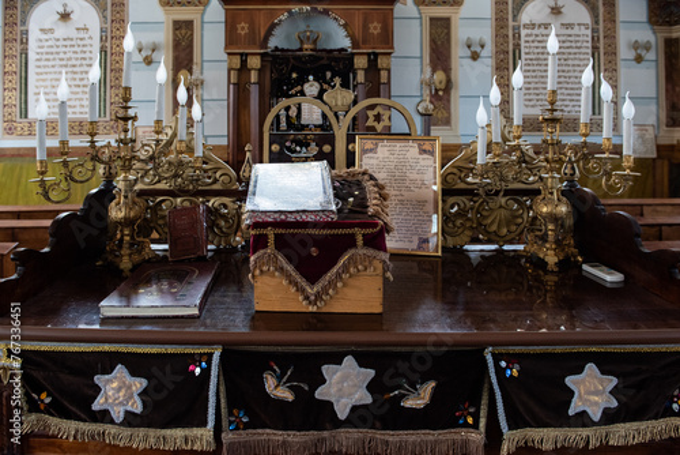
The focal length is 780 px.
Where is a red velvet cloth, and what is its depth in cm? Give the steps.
Location: (317, 243)
Opposite edges: (250, 245), (384, 240)
Size in the image = √((384 - 250)² + (245 - 240)²) = 134 px
Actual size ≈ 33.2 cm
Depth = focal length × actual size / size in the image = 780 × 33.2 / 134 = 193.3 cm
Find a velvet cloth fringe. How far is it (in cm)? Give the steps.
Location: (327, 281)
Opposite edges: (249, 277), (391, 269)
Size in the image = √((391 - 249)² + (277 - 269)²) = 142 px
Actual size ≈ 35.1 cm
Depth = focal length × actual size / size in the image = 780 × 35.1 / 142 = 192.8 cm
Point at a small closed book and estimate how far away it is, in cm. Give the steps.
Location: (162, 290)
Opposite edges: (99, 307), (214, 277)
Size in the image = √((214 - 99)² + (307 - 277)²) = 119 px
Actual size ≈ 30.5 cm
Depth = focal length × actual size / size in the image = 780 × 30.5 / 119 = 199.9 cm
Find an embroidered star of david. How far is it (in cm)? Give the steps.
Location: (346, 386)
Opposite edges: (333, 408), (358, 365)
Size in the image = √((358 - 333)² + (408 - 365)²) = 50 px
Actual size ≈ 11.5 cm
Depth = focal length × actual size / size in the image = 780 × 11.5 / 50 = 179.4 cm
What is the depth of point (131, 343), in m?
1.816
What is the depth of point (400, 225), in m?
2.536
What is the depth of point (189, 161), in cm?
252.9
